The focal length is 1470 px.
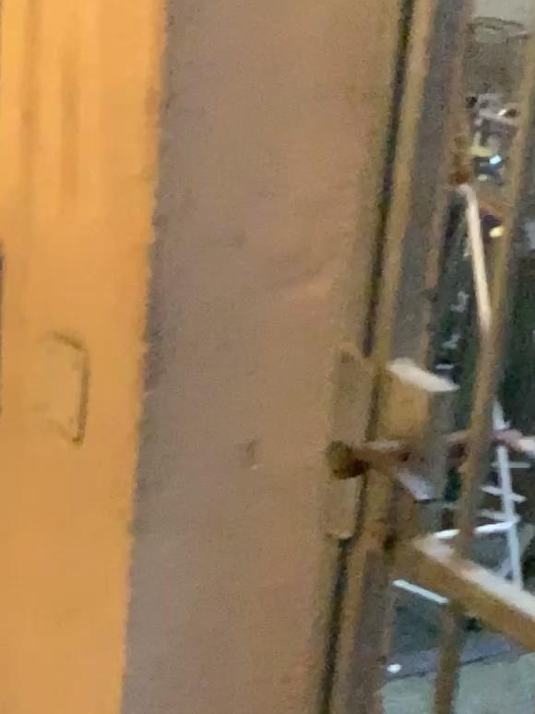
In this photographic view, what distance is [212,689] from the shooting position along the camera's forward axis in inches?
58.9

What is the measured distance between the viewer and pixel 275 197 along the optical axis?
4.52ft

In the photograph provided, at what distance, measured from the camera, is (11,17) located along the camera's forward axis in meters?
1.51

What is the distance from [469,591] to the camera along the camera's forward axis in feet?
3.94

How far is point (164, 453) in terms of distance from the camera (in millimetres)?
1398

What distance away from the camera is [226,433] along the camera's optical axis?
1421 millimetres

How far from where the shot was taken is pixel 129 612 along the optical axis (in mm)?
1400

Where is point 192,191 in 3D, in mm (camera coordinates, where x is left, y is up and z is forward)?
(66, 147, 1334)

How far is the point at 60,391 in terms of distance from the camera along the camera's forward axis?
1462 millimetres

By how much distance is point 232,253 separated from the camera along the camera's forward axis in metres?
1.37

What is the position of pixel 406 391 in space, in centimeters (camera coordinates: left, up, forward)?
(-12, -3, 126)
